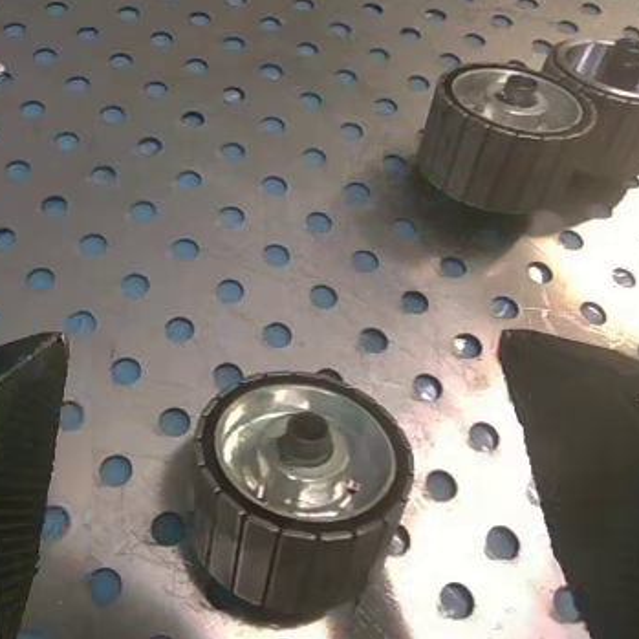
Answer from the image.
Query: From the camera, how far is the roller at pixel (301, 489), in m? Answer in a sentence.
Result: The distance between the lens and the roller at pixel (301, 489) is 0.11 m.
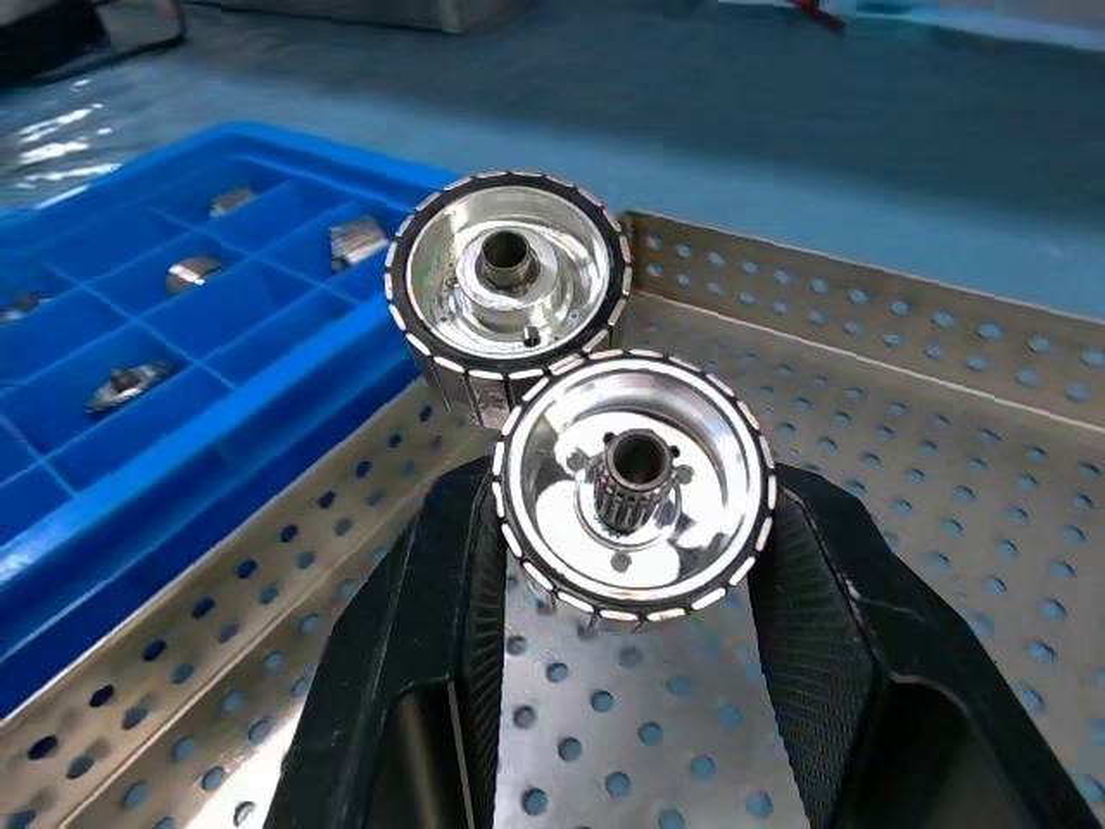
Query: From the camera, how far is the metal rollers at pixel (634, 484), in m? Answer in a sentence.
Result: The distance between the lens and the metal rollers at pixel (634, 484) is 0.08 m.
